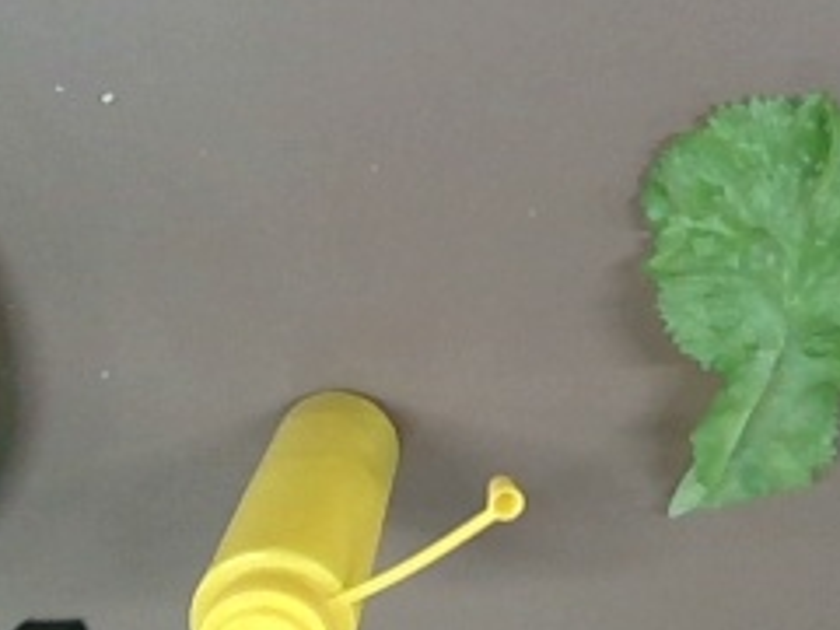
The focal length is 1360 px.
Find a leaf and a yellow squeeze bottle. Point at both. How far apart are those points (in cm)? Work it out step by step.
Leaf: pixel (806, 267), depth ≈ 49.9 cm
Yellow squeeze bottle: pixel (285, 589), depth ≈ 38.0 cm
Gap across the image ≈ 18.4 cm
Depth gap = 49.9 - 38.0 = 11.9 cm
Straight-line distance = √(gap across the image² + depth gap²) = √(18.4² + 11.9²) = 21.9 cm
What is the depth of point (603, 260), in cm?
51.1
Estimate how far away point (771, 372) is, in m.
0.501
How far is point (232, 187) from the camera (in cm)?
50.4
